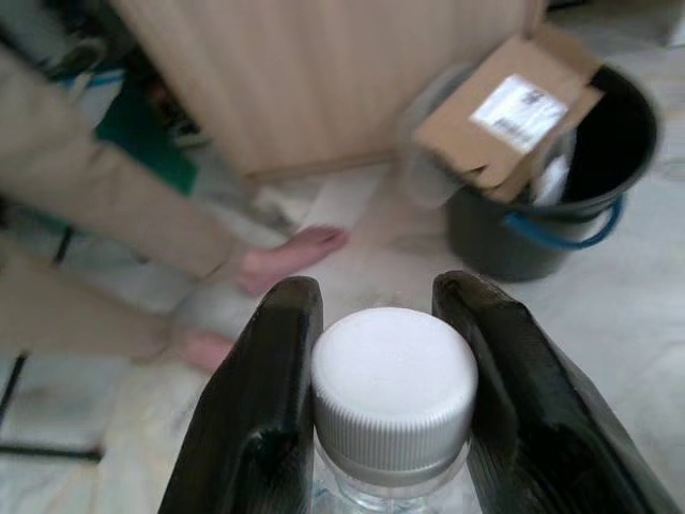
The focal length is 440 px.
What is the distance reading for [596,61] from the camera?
601mm

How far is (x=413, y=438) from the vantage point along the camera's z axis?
0.064 m

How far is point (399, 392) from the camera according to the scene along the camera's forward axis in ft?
0.219

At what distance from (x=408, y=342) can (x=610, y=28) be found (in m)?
1.221

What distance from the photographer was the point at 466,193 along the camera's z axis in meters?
0.563

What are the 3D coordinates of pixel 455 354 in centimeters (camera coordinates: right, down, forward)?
(1.8, 1.7, 7.2)

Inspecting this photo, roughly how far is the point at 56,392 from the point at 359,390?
1.013 m

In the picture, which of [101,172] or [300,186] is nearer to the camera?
[101,172]

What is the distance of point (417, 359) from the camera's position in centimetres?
7.2

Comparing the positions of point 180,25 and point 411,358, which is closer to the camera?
point 411,358

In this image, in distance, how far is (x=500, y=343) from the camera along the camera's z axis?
67 millimetres

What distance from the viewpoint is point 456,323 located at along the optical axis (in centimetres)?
8.2

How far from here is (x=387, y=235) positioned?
33.91 inches

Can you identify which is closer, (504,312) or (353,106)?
(504,312)

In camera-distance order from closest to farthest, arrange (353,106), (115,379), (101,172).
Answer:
(101,172) → (353,106) → (115,379)

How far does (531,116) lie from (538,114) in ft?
0.037

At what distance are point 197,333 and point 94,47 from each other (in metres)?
0.720

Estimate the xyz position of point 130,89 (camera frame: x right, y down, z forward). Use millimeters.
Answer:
(-454, -344, 906)

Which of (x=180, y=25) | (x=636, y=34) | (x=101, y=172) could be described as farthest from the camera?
(x=636, y=34)

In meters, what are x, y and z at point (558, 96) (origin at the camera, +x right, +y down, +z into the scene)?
(0.289, -0.214, 0.593)

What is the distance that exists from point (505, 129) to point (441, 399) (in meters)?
0.577

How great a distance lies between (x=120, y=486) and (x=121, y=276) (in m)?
0.411

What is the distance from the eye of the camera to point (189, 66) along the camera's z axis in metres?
0.676
